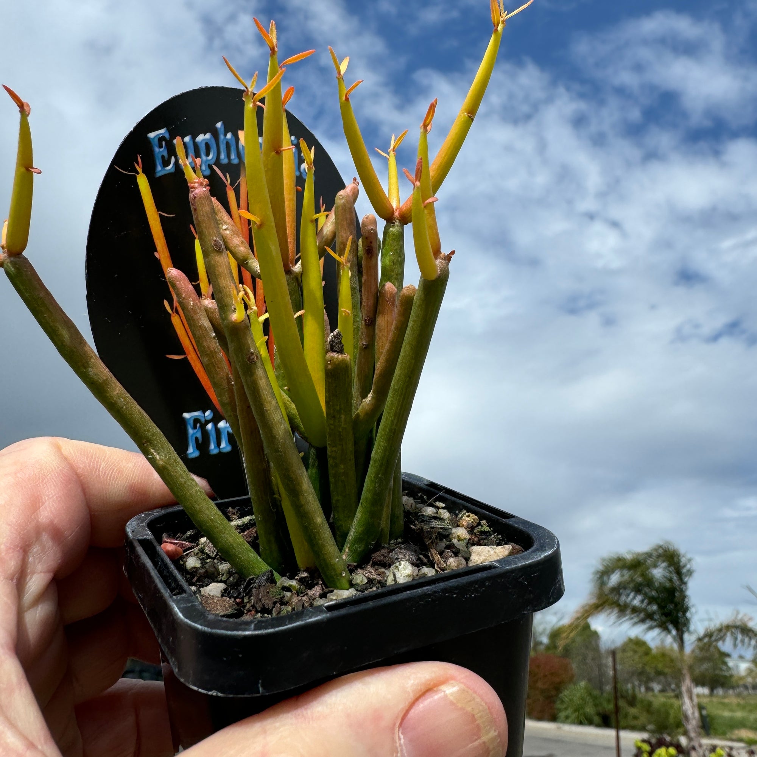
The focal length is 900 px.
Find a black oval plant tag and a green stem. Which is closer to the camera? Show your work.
Black oval plant tag: at (144, 281), depth ~ 21.5 cm
Green stem: at (265, 395), depth ~ 14.0 cm
Comparison: 14.0 < 21.5
Closer: green stem
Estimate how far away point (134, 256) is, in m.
0.21
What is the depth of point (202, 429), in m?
0.23
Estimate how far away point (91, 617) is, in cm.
20.9
